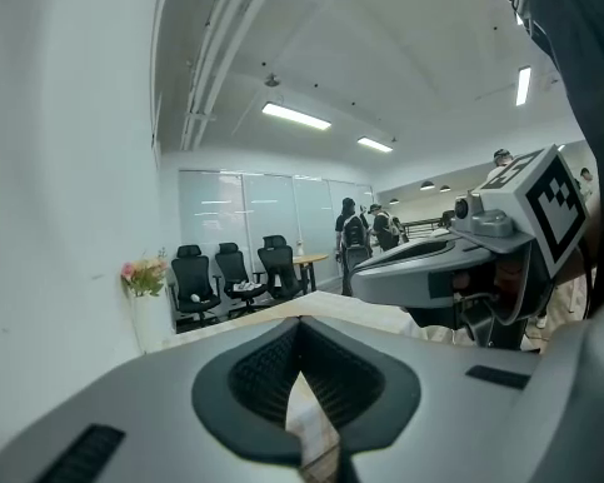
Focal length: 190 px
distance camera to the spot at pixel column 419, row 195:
4.98 m.
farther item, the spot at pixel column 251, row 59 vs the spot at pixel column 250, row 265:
The spot at pixel column 250, row 265.
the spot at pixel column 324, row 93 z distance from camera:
2.91 m.
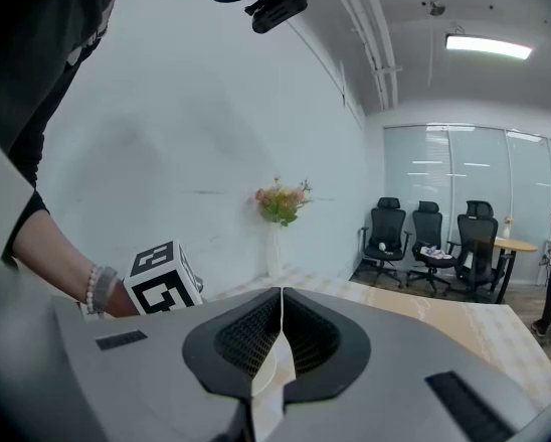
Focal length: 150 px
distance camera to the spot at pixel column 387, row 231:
1.88 m.
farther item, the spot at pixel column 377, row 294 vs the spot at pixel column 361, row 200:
The spot at pixel column 361, row 200.
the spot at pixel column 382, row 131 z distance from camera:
1.90 m.
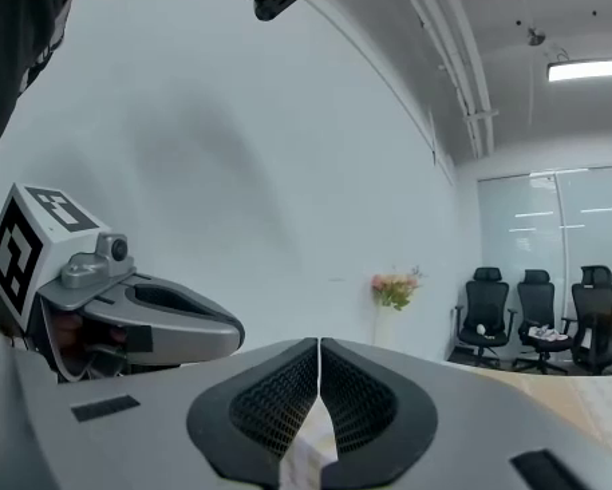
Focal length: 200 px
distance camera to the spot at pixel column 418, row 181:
1.12 m.
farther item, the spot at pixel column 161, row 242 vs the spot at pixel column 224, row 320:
The spot at pixel column 161, row 242.
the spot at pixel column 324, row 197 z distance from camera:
0.56 m.
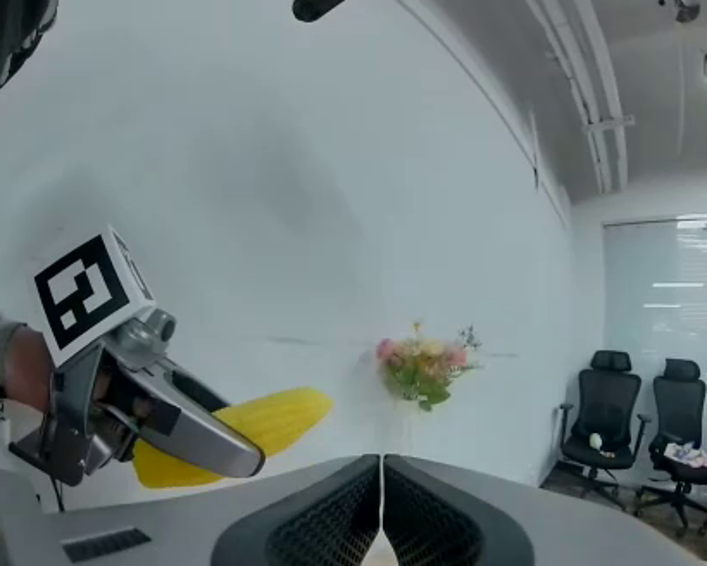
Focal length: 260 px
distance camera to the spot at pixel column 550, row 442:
1.38 m.
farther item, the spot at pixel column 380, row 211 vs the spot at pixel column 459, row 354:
The spot at pixel column 380, row 211.
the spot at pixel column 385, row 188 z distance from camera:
0.54 m.
